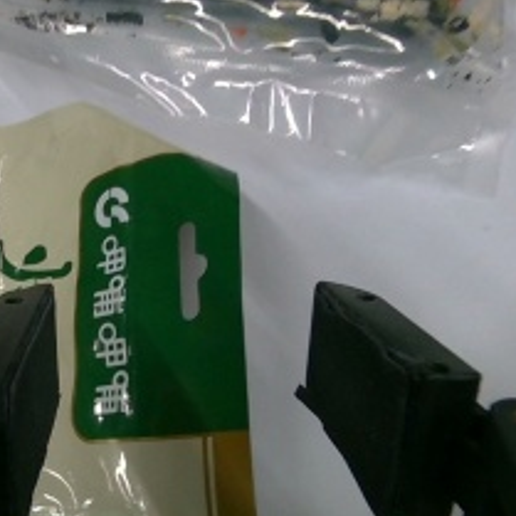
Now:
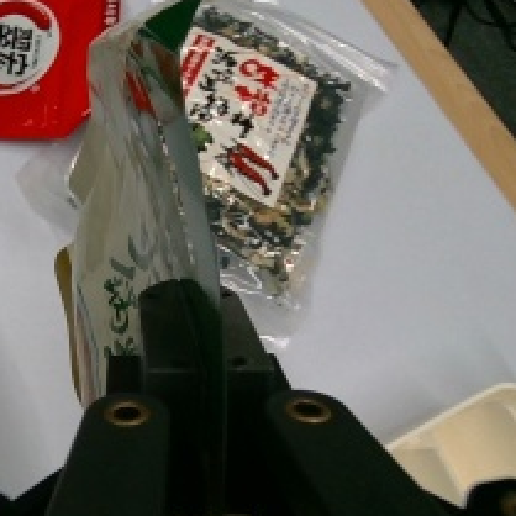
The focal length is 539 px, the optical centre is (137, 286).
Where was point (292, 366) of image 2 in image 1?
out of view
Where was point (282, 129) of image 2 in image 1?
out of view
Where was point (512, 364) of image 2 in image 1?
out of view
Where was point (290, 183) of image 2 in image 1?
out of view
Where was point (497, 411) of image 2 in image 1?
out of view
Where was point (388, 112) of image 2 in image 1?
out of view
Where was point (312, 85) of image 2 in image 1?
out of view
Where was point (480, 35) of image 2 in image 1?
out of view
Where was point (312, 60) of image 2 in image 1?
out of view
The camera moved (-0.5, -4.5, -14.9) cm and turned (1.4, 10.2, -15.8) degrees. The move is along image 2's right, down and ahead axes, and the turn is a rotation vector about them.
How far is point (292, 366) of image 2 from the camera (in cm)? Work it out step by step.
Same point in image 1: out of view, so can't triangulate
Depth by eye ≈ 32.8 cm
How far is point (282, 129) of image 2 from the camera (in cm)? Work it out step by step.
Same point in image 1: out of view, so can't triangulate
Depth by eye ≈ 36.4 cm
